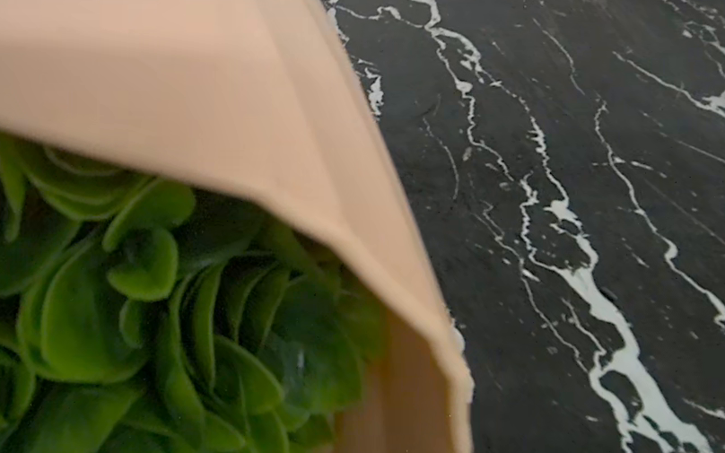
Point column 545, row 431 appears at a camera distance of 8 inches.
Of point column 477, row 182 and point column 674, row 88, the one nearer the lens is point column 477, row 182.
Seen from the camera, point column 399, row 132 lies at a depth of 10 inches.
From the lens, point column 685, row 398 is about 8 inches away.
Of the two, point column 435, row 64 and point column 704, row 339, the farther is point column 435, row 64.
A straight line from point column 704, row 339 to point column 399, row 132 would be 5 inches long.
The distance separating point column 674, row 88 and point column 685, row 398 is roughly 6 inches.
